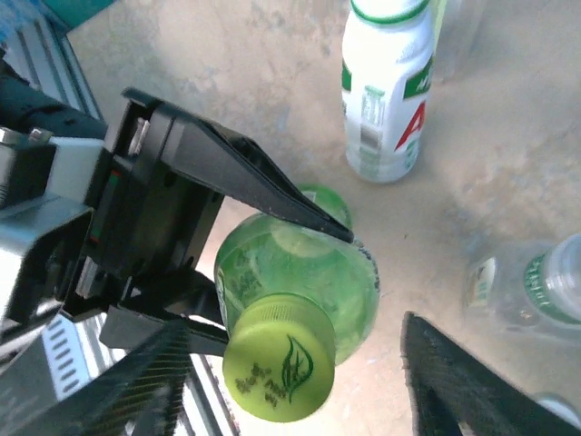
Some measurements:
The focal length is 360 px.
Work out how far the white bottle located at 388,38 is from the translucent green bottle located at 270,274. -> 13.9 cm
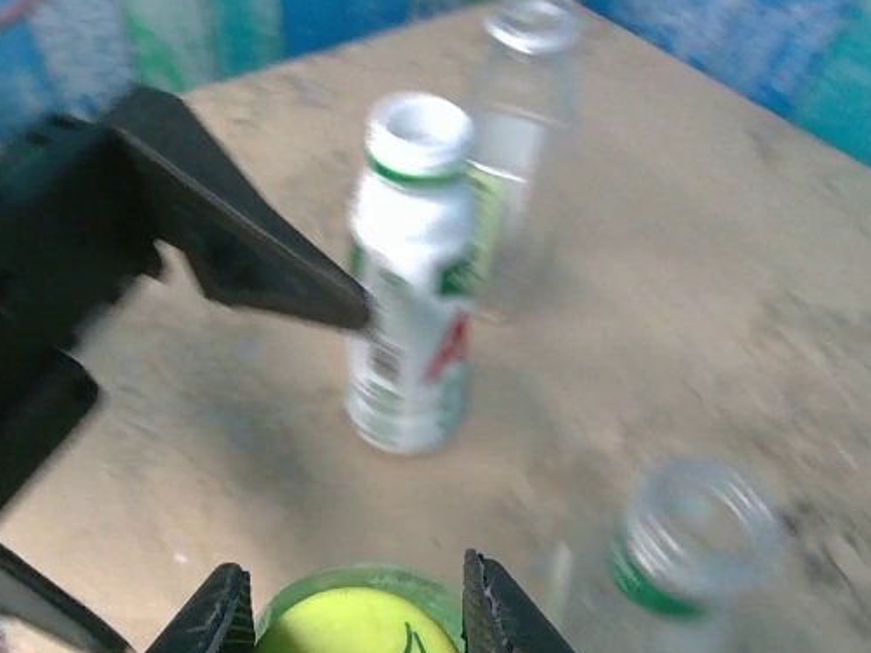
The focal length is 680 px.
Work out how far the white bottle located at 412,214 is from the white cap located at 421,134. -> 3.1 cm
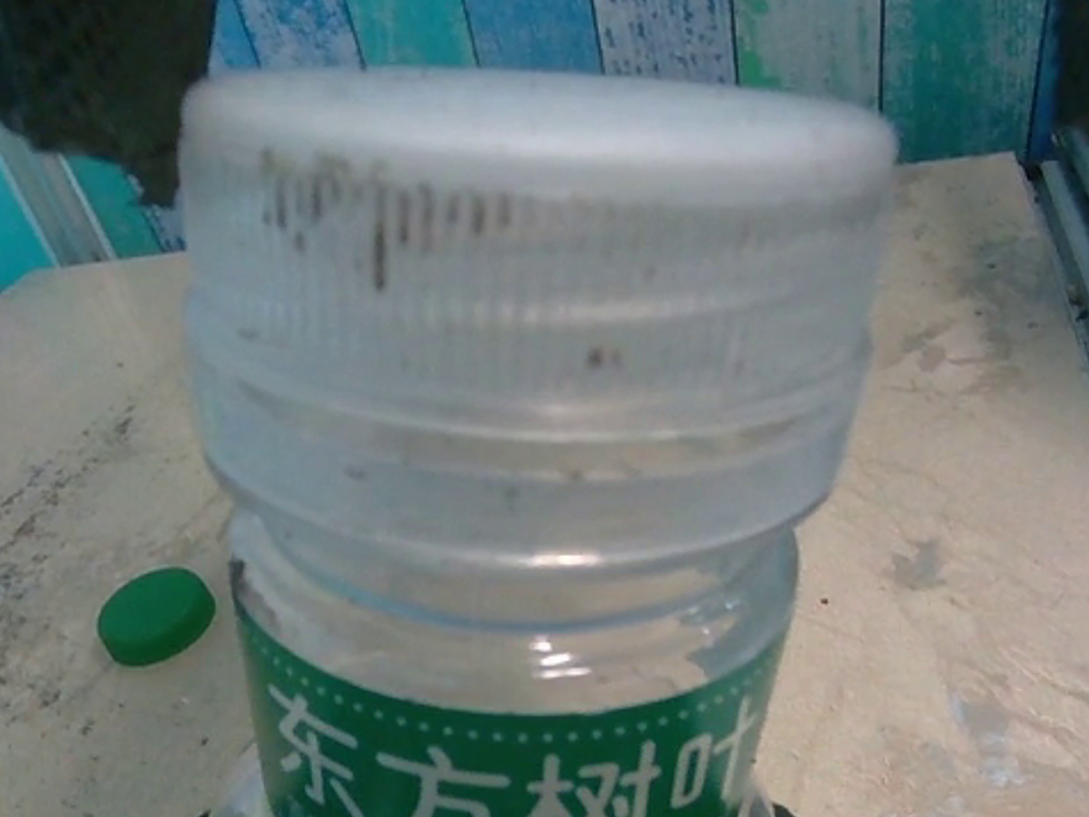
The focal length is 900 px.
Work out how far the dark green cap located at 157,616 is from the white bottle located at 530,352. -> 30.0 cm
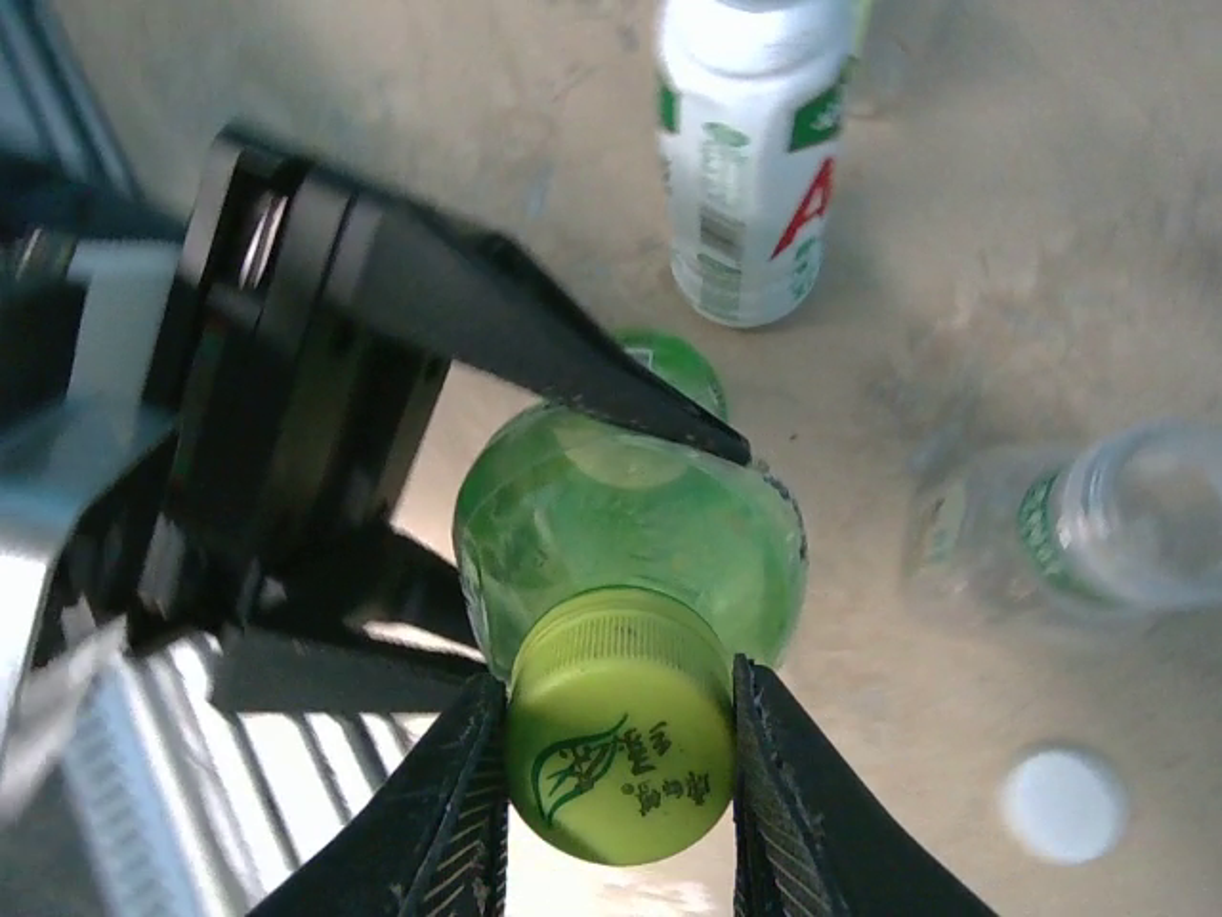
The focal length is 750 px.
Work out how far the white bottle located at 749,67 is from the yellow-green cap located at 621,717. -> 17.1 cm
